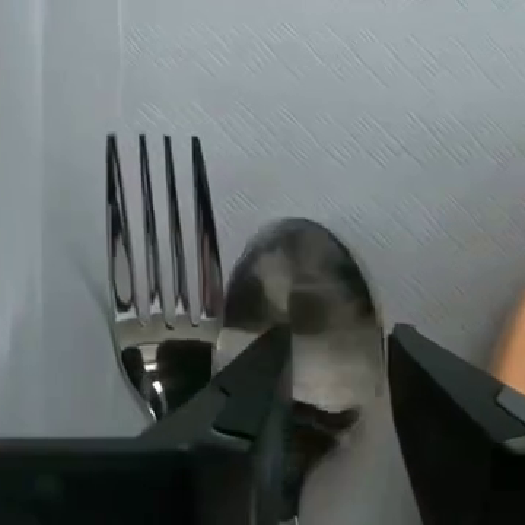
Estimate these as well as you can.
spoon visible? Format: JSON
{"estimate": true}
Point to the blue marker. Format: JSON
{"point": null}
